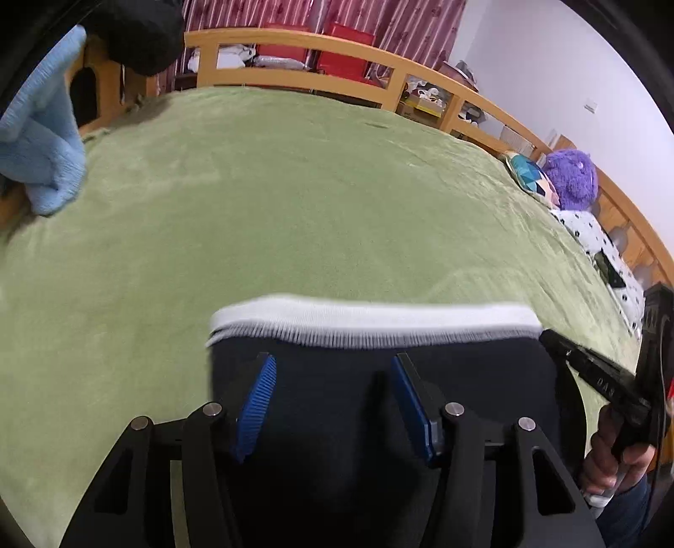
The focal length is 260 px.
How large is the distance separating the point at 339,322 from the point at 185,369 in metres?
0.112

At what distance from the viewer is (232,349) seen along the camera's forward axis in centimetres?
12.6

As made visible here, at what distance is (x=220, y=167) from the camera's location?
12.52 inches

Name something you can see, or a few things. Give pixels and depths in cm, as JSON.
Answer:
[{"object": "green bed", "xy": [295, 210], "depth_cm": 28.8}]

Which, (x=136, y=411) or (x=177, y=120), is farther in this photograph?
(x=177, y=120)

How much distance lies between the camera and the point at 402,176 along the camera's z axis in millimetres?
436

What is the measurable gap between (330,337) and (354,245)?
0.158m

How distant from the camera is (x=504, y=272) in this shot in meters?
0.334

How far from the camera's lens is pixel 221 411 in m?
0.069

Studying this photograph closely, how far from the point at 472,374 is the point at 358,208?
24.8 cm

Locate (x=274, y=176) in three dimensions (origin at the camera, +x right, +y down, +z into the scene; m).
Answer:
(-0.080, -0.160, 0.328)

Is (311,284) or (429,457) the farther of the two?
(311,284)

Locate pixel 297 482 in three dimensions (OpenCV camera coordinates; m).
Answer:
(-0.016, 0.083, 0.092)

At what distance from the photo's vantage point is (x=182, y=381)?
0.483 ft

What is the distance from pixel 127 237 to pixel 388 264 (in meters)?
0.284

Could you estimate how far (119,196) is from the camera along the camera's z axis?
241 mm

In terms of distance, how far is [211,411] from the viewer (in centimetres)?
6.9

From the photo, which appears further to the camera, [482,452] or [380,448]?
[380,448]
